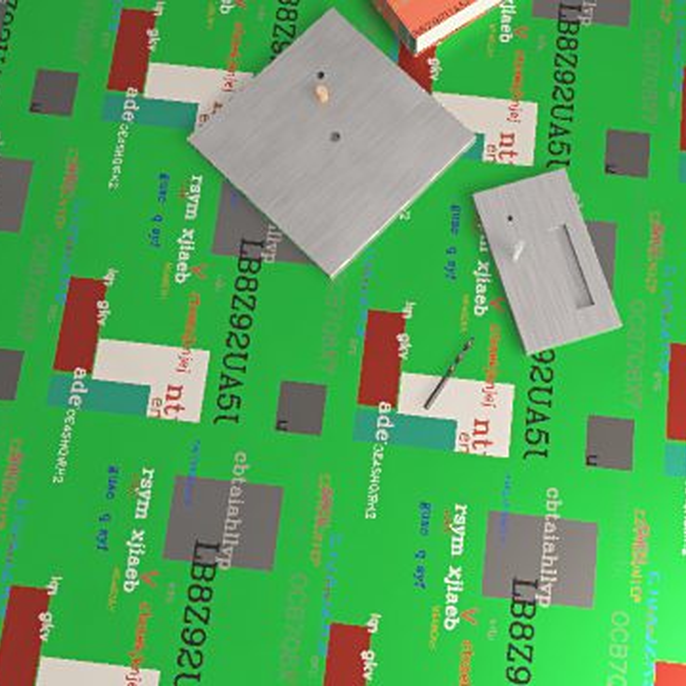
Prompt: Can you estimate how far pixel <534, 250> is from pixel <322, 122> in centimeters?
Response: 18 cm

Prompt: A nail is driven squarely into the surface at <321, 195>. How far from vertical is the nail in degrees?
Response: 0 degrees

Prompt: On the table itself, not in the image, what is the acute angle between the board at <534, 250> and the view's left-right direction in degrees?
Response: 74 degrees

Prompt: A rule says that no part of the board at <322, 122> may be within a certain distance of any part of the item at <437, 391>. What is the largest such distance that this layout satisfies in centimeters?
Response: 10 cm

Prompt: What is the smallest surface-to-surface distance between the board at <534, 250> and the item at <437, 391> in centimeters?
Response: 3 cm

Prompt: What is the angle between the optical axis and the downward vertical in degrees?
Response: 12 degrees

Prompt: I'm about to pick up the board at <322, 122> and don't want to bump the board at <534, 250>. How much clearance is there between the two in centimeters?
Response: 3 cm

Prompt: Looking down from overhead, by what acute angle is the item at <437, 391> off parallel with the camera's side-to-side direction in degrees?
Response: 55 degrees

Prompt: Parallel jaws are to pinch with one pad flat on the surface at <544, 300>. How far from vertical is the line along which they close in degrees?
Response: 0 degrees

